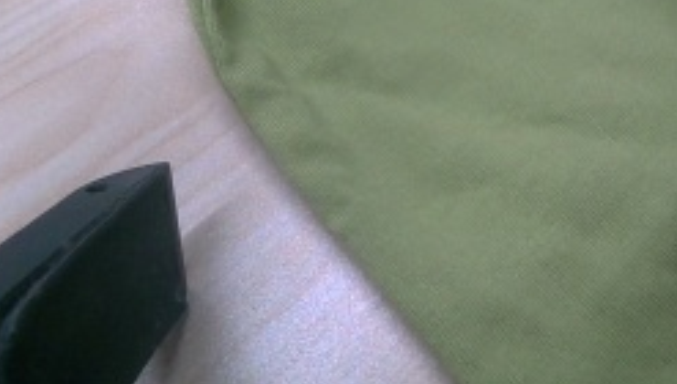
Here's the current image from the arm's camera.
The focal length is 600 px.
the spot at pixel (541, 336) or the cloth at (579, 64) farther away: The cloth at (579, 64).
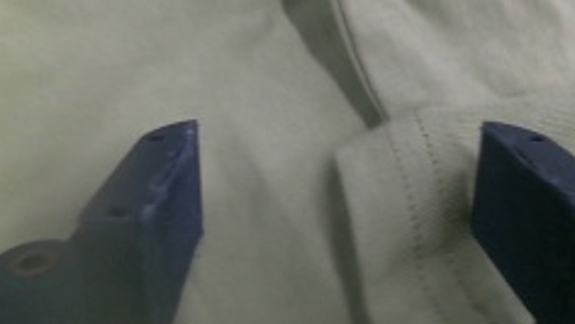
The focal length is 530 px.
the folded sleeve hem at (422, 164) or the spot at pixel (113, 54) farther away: The spot at pixel (113, 54).
